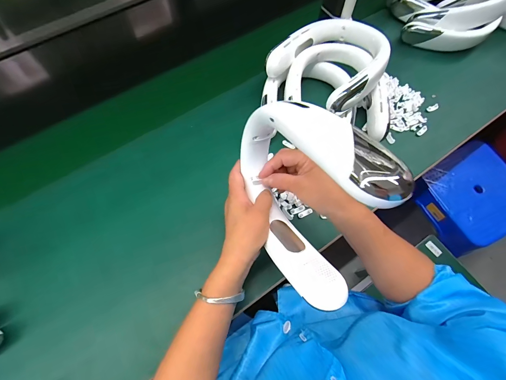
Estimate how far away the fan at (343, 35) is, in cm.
50.3
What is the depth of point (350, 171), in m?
0.226
